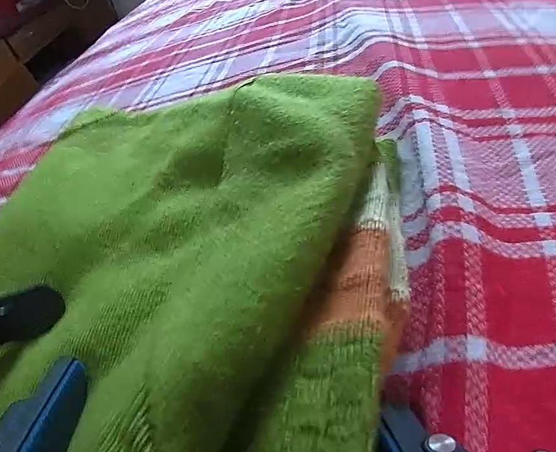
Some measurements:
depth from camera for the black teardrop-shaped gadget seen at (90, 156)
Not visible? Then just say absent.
absent

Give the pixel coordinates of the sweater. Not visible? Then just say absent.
(177, 253)

